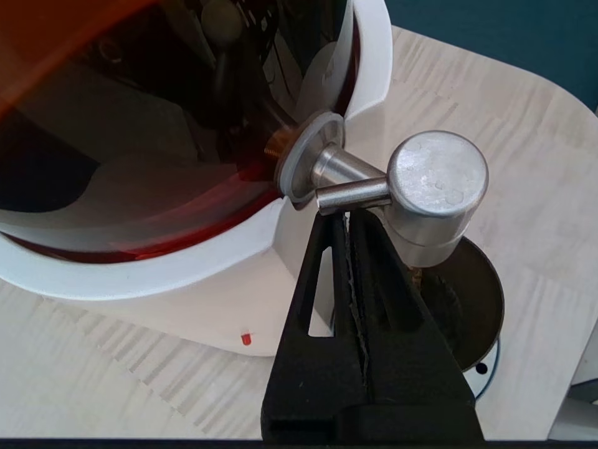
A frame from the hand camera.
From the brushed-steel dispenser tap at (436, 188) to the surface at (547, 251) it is 12.3 inches.
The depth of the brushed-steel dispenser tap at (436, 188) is 3.7 inches.
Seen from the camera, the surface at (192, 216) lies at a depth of 5.3 inches.
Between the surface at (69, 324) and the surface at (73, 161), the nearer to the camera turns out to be the surface at (73, 161).
